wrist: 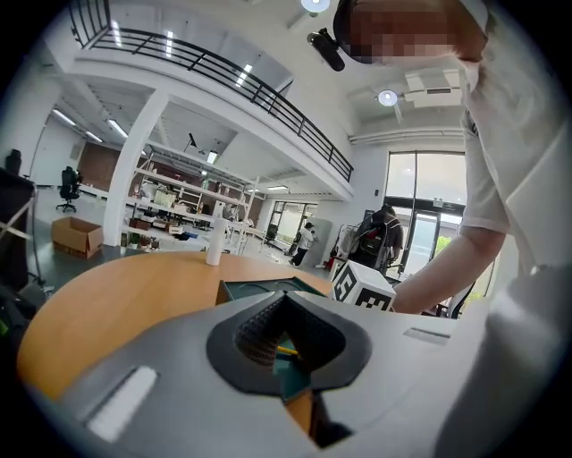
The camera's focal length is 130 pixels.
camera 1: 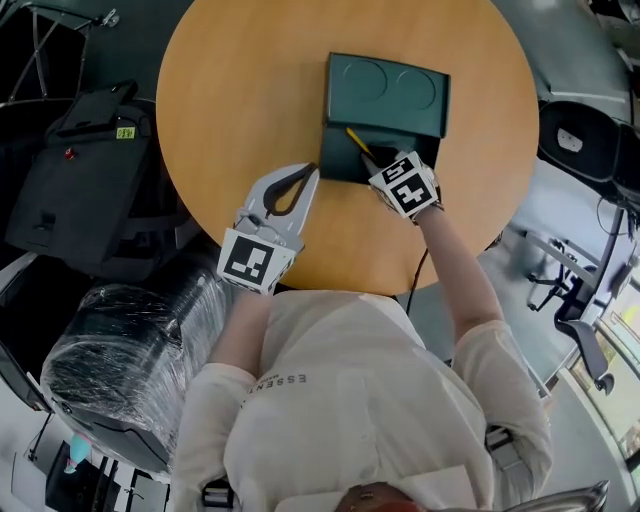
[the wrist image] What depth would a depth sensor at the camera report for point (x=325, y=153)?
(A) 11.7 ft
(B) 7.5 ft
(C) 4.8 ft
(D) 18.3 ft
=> (A) 11.7 ft
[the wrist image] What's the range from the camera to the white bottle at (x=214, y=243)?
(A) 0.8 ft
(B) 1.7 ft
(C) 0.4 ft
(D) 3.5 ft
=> (B) 1.7 ft
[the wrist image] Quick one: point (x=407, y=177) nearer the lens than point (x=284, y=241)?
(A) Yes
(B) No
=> (A) Yes
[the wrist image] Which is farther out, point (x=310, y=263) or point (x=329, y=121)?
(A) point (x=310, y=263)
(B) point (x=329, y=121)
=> (A) point (x=310, y=263)
